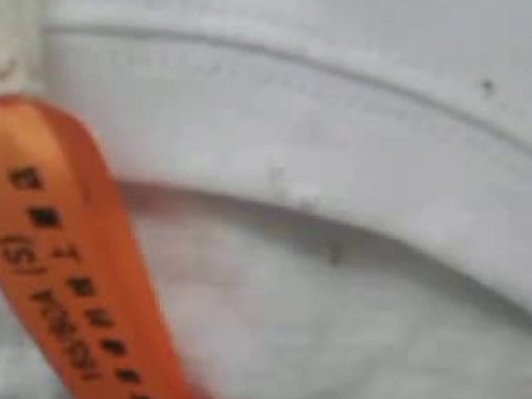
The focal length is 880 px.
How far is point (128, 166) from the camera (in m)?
0.107
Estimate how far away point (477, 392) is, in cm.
11.7
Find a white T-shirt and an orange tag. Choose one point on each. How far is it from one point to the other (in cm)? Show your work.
White T-shirt: at (520, 169), depth ≈ 10.7 cm
Orange tag: at (36, 202), depth ≈ 9.5 cm
Gap in the image plane ≈ 5.4 cm
Depth gap = 10.7 - 9.5 = 1.2 cm
Straight-line distance = sqrt(gap in the image plane^2 + depth gap^2) = sqrt(5.4^2 + 1.2^2) = 5.5 cm
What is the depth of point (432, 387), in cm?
11.7
